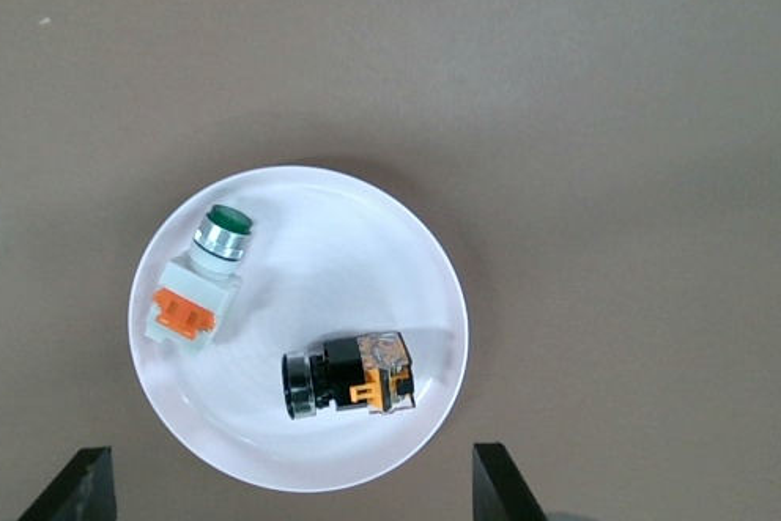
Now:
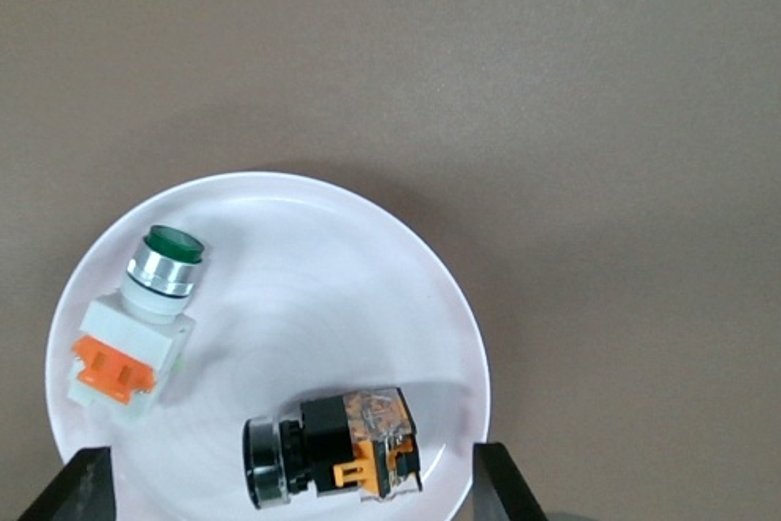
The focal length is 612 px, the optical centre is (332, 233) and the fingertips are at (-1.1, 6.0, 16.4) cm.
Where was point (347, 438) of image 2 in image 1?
[360, 367]
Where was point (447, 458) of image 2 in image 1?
[435, 386]
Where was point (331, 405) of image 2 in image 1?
[347, 344]
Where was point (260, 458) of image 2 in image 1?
[295, 381]
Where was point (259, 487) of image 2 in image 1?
[294, 402]
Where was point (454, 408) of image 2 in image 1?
[441, 348]
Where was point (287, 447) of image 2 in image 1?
[315, 374]
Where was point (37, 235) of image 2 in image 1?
[118, 208]
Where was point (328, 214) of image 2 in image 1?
[348, 199]
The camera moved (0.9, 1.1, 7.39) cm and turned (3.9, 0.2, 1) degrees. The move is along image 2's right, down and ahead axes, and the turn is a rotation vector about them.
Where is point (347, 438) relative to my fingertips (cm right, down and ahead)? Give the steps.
In image 1: (360, 367)
Lens distortion: small
With the camera's turn undone = (360, 367) rotated by (-3.9, -0.2, -1) degrees = (361, 411)
Shift in y = 411 - 438 = -27 px
Pixels from centre = 411 - 233 = 178 px
Depth = (focal length * move down - pixels from centre * move ahead) / shift = (612 * 1.1 - 178 * 7.39) / (-27) = (673.2 - 1315.42) / (-27) = -642.22 / (-27) = 23.8 cm
Right of the camera = (x - centre x) * depth / focal length = (347 - 332) * 23.8 / 612 = 0.6 cm
Down from the camera = (y - centre y) * depth / focal length = (438 - 233) * 23.8 / 612 = 8.0 cm
From the fingertips = (right, down, depth) - fingertips = (0.6, 8.0, 23.8) - (-1.1, 6.0, 16.4) = (1.7, 2.0, 7.4) cm
If I closed now, would that point be between the fingertips? no
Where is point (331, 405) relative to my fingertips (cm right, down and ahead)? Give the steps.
In image 1: (347, 344)
Lens distortion: small
With the camera's turn undone = (347, 344) rotated by (-3.9, -0.2, -1) degrees = (347, 387)
Shift in y = 387 - 405 = -18 px
Pixels from centre = 387 - 233 = 154 px
Depth = (focal length * move down - pixels from centre * move ahead) / shift = (612 * 1.1 - 154 * 7.39) / (-18) = (673.2 - 1138.06) / (-18) = -464.86 / (-18) = 25.8 cm
Right of the camera = (x - centre x) * depth / focal length = (331 - 332) * 25.8 / 612 = 0.0 cm
Down from the camera = (y - centre y) * depth / focal length = (405 - 233) * 25.8 / 612 = 7.3 cm
From the fingertips = (right, down, depth) - fingertips = (0.0, 7.3, 25.8) - (-1.1, 6.0, 16.4) = (1.1, 1.3, 9.4) cm
If I closed now, would that point be between the fingertips? no
